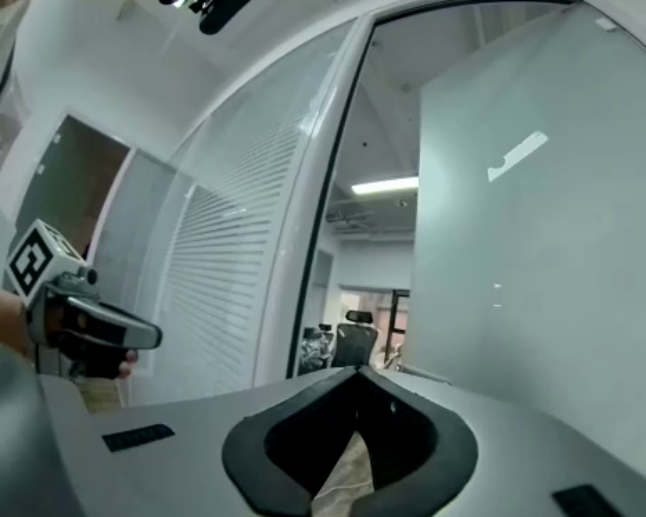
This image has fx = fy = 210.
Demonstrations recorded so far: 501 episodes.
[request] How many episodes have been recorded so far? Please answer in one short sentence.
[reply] So far, 501 episodes have been recorded.
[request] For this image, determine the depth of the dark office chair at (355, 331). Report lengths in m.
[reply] 1.913 m.
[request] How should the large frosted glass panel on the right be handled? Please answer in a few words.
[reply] Move it slowly, avoiding impacts
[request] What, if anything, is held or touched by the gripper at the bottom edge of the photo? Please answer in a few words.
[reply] Nothing
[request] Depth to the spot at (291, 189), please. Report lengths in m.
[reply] 0.388 m.
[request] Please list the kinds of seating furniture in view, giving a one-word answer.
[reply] Chairs
